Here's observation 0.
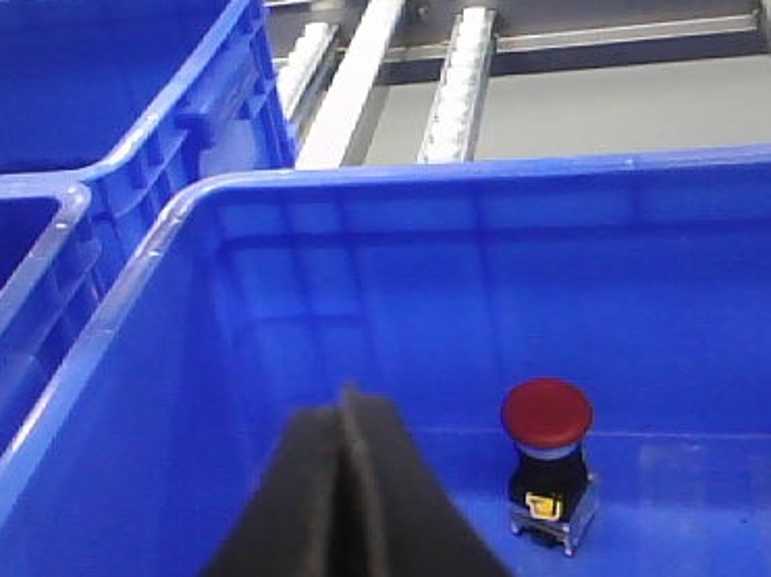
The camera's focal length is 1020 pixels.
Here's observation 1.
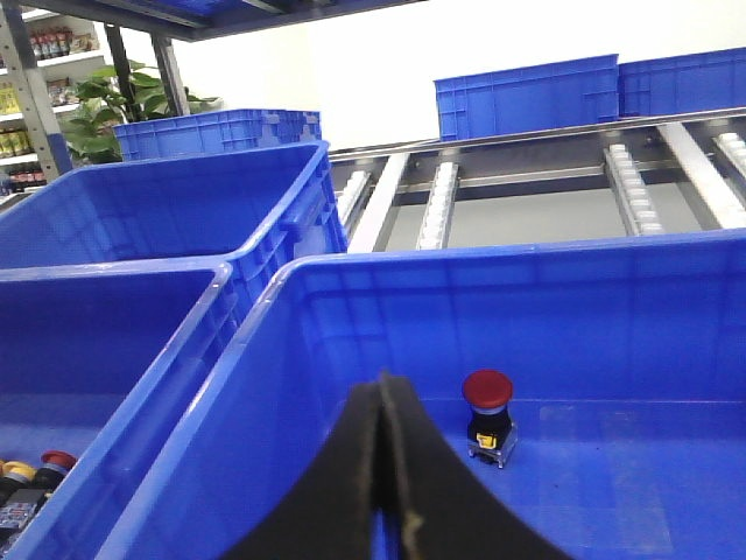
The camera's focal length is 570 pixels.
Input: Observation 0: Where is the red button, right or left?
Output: right
